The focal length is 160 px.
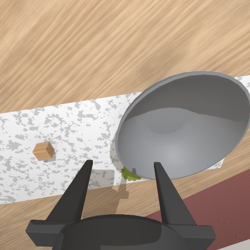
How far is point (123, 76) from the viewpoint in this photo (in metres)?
0.193

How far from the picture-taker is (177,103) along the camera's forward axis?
8.69 inches

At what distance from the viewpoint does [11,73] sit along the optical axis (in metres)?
0.177

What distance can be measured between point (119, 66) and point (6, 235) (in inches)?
20.47

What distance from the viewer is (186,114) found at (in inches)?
9.19

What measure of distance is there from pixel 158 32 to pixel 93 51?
0.074 meters

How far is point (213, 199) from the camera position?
1935mm

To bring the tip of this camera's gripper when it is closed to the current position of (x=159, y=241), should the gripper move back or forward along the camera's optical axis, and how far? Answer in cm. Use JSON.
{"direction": "back", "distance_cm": 7.0}

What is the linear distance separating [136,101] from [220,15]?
13.1 cm

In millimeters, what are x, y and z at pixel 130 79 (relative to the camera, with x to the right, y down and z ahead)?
(7, -58, 196)

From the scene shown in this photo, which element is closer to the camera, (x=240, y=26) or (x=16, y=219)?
(x=240, y=26)

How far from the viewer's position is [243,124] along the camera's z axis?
0.633 ft

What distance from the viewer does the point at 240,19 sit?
171mm

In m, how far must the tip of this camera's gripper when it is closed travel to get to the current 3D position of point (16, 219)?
0.396

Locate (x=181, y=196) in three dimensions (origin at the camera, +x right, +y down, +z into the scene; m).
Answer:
(0.141, 0.178, 0.389)

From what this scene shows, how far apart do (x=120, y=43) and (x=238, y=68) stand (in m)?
0.158

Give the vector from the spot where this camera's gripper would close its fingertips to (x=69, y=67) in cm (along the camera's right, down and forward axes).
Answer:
(-6.3, -9.8, 5.1)

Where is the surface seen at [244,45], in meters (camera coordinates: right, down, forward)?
(0.144, -0.096, 0.188)

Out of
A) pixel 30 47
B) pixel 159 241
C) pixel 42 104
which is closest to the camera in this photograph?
pixel 159 241

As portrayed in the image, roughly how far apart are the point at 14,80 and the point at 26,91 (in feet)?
0.056

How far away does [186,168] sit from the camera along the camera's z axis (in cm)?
24.4

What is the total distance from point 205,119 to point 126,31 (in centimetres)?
16.4

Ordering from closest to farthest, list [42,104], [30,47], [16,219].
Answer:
[30,47]
[42,104]
[16,219]

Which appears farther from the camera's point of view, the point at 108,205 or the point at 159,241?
the point at 108,205

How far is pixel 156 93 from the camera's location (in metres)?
0.204

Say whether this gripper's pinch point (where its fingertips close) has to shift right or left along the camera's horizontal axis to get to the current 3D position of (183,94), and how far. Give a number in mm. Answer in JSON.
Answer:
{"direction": "right", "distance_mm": 81}
